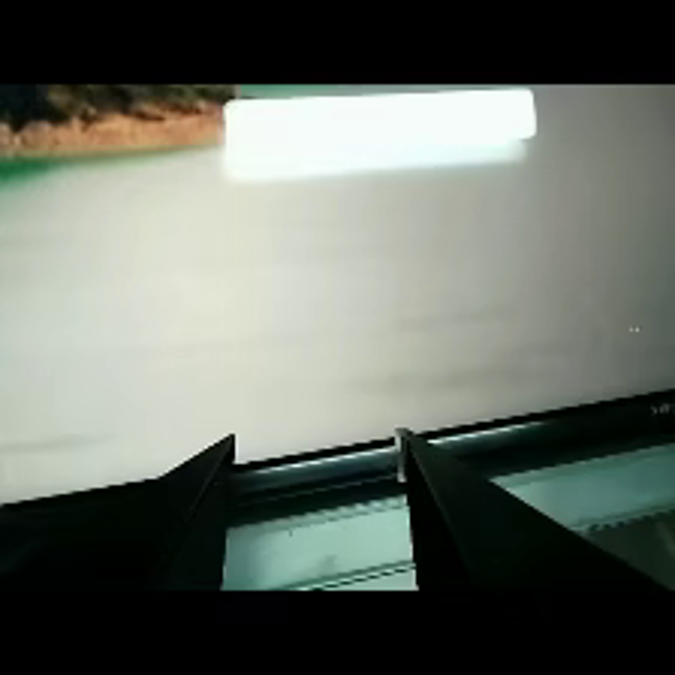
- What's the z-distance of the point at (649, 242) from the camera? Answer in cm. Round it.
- 47 cm
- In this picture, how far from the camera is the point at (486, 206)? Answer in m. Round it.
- 0.44 m
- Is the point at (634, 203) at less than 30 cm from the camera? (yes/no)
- no
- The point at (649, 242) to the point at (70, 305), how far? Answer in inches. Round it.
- 14 in
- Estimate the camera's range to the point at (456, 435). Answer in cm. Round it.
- 43 cm
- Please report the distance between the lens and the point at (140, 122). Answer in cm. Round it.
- 39 cm
